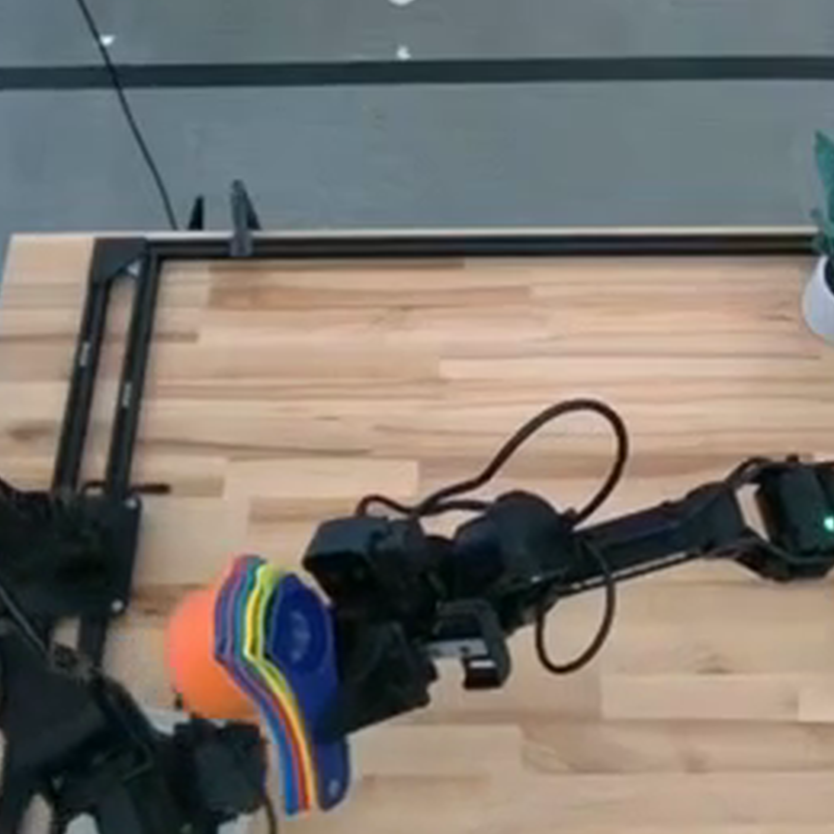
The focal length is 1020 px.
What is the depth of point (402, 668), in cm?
61.6
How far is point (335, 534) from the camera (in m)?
0.636
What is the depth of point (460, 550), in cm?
69.3
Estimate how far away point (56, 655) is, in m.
0.709
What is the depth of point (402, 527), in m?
0.632
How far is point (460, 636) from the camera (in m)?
0.616
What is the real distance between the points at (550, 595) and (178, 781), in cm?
32.4
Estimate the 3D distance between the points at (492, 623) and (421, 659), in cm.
5.3
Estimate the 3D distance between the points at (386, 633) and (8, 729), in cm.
27.9
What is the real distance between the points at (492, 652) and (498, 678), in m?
0.017
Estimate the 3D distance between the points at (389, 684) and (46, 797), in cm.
27.7
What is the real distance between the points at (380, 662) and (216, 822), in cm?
33.3
